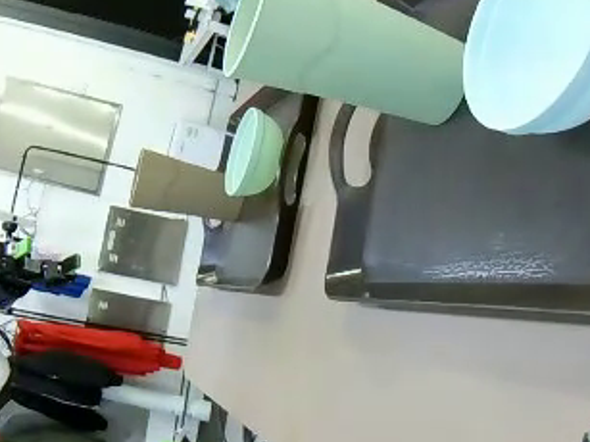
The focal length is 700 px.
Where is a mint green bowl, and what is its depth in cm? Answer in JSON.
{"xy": [250, 170], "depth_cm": 80.4}
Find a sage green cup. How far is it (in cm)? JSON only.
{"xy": [306, 35], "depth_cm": 41.8}
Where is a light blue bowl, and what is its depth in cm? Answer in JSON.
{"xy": [554, 35], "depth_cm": 31.9}
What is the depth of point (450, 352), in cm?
44.4
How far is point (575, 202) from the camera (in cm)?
35.6
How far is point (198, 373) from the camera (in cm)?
108.4
